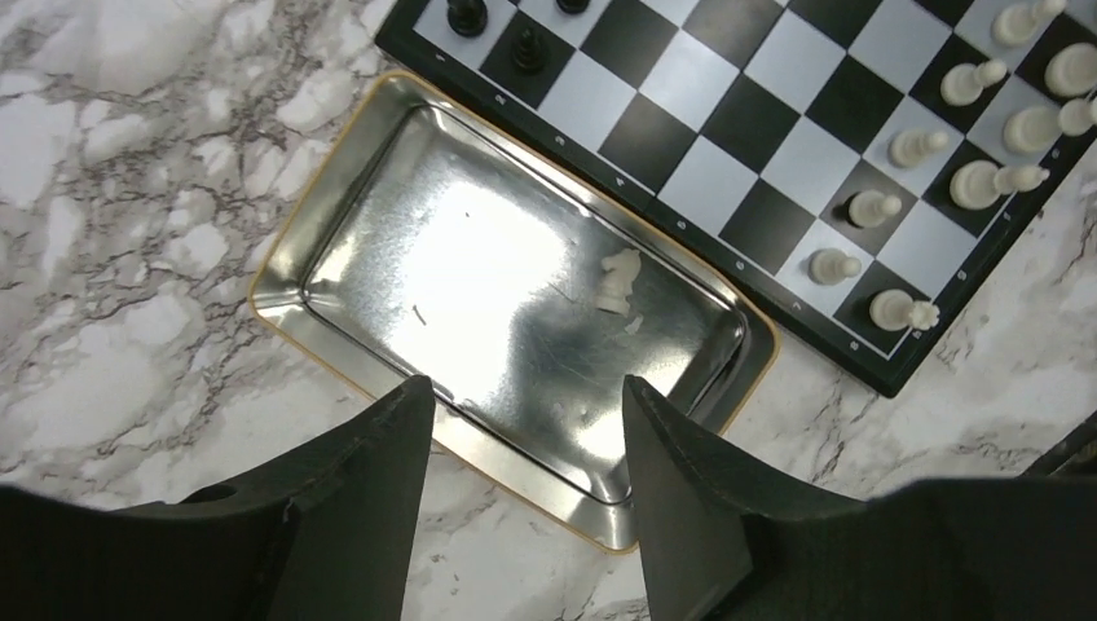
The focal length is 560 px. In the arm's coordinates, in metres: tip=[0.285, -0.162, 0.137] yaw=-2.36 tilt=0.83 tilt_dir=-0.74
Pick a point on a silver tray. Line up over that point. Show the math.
Silver tray: pixel (432, 277)
Where the gripper would land: (549, 346)
Error right in the image ≈ -0.055 m
Error up in the image ≈ 0.032 m
Image right, in the arm's axes = (cos(yaw), sin(yaw)) = (cos(-2.36), sin(-2.36)) = (-0.710, -0.704)
Image up, in the arm's axes = (-sin(yaw), cos(yaw)) = (0.704, -0.710)
Move = error right * image right + error up * image up = -0.055 * (-0.710, -0.704) + 0.032 * (0.704, -0.710) = (0.062, 0.016) m
Target = tip + move = (0.285, -0.162) + (0.062, 0.016) = (0.347, -0.146) m
Length of the move = sqrt(0.062^2 + 0.016^2) = 0.064 m
Lined up to begin with (within 0.02 m)? 0.064 >= 0.02, so no
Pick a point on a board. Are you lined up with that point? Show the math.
Board: pixel (721, 109)
Where the gripper would land: (549, 346)
Error right in the image ≈ 0.075 m
Error up in the image ≈ 0.104 m
Image right, in the arm's axes = (cos(yaw), sin(yaw)) = (cos(-2.36), sin(-2.36)) = (-0.710, -0.704)
Image up, in the arm's axes = (-sin(yaw), cos(yaw)) = (0.704, -0.710)
Move = error right * image right + error up * image up = 0.075 * (-0.710, -0.704) + 0.104 * (0.704, -0.710) = (0.020, -0.127) m
Target = tip + move = (0.285, -0.162) + (0.020, -0.127) = (0.305, -0.289) m
Length of the move = sqrt(0.020^2 + (-0.127)^2) = 0.129 m
Lined up (within 0.02 m)? 0.129 >= 0.02, so no
